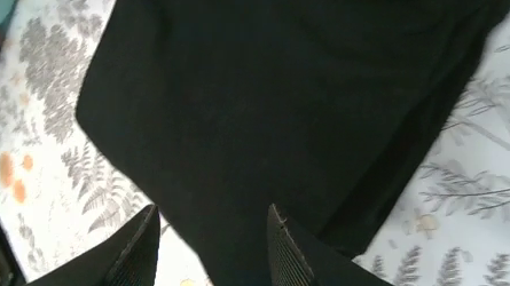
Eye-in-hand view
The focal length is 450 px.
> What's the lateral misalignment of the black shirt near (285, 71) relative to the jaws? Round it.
Looks like 4 cm right.
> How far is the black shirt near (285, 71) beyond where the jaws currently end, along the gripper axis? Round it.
12 cm forward.
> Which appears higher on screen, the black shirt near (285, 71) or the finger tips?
In the picture, the black shirt near (285, 71) appears higher than the finger tips.
